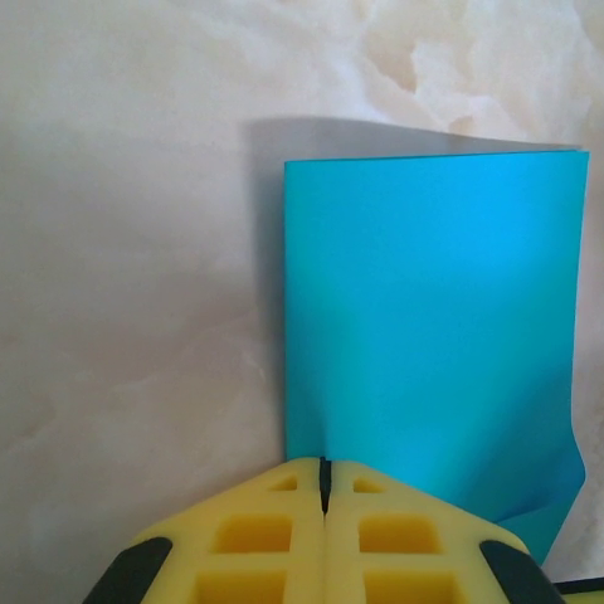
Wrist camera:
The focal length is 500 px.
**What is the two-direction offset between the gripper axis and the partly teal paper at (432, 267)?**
Right 2cm, then up 3cm.

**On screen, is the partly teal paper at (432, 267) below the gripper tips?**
No.

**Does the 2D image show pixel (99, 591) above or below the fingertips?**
Below.

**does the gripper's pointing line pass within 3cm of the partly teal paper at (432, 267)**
No.

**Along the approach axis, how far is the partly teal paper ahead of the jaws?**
About 3cm.

